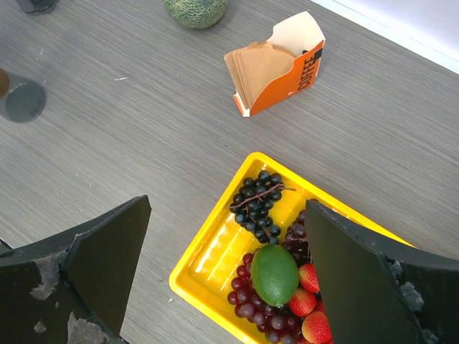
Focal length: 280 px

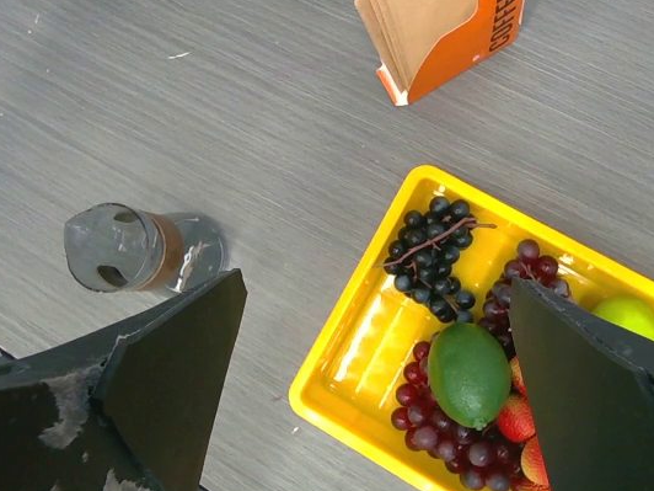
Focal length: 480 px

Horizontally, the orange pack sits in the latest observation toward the right.
